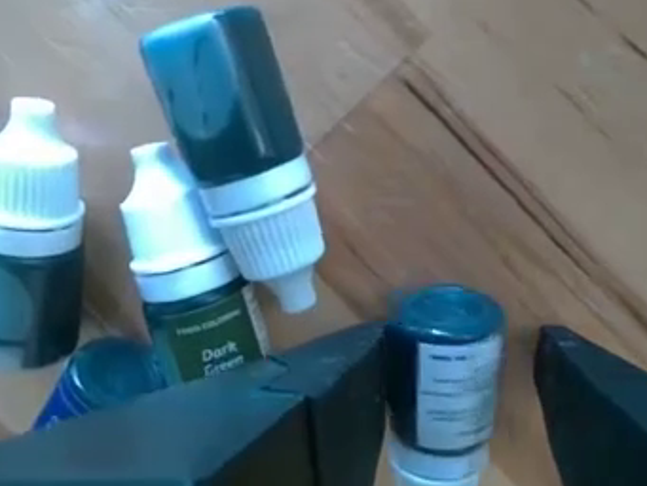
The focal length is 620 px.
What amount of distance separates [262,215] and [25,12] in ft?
0.179

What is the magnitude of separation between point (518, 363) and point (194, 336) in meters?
0.056

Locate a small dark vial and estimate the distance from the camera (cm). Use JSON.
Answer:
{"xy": [446, 399], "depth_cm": 9.4}

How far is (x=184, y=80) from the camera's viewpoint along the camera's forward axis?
0.089m

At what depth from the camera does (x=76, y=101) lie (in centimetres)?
11.2

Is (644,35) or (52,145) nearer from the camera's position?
(644,35)

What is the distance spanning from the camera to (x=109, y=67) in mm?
108

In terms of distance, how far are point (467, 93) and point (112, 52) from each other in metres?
0.059

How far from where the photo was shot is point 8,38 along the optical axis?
0.365 feet

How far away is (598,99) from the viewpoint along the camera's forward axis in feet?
0.284

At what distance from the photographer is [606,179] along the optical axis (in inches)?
3.54

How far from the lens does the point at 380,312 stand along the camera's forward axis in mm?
109

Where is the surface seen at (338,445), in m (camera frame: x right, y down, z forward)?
(0.002, 0.023, 0.069)

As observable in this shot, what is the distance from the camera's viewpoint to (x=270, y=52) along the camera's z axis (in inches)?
3.66

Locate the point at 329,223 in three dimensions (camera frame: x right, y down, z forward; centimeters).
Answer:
(0.1, -0.3, 10.6)

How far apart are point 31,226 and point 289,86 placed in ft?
0.160
